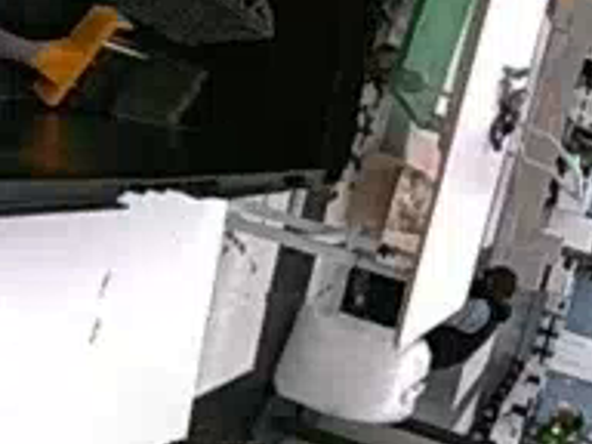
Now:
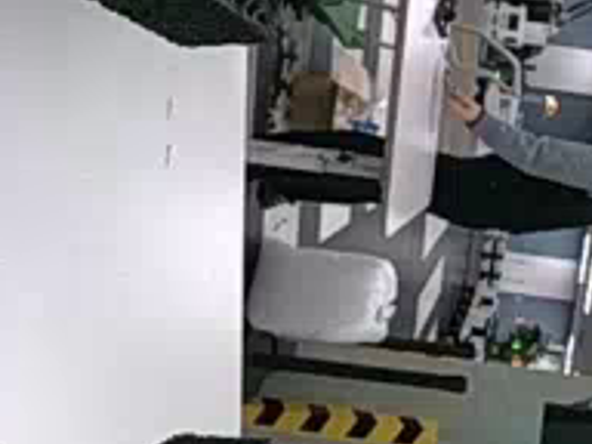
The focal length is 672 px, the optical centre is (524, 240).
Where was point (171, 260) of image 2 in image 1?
[83, 436]
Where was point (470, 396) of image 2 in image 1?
out of view
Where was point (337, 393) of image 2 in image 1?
out of view
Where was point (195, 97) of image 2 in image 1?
[145, 268]
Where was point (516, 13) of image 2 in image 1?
out of view
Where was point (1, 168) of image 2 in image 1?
out of view
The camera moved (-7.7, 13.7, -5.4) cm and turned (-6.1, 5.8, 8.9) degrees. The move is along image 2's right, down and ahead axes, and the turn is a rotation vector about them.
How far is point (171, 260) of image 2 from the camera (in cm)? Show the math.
Match in image 1: (83, 436)
Lens distortion: small
Corrected for the turn = (83, 436) rotated by (6.1, -5.8, -8.9) degrees = (28, 445)
Disparity in y = 445 - 260 = 185 px
Pixels from centre = 445 - 240 = 205 px
Depth = (focal length * move down - pixels from centre * move ahead) / disparity = (672 * 13.7 - 205 * (-5.4)) / 185 = (9206.4 - (-1107)) / 185 = 10313.4 / 185 = 55.7 cm
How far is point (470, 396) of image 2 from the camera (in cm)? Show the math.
Match in image 1: out of view, so can't triangulate
Depth by eye ≈ 296.8 cm
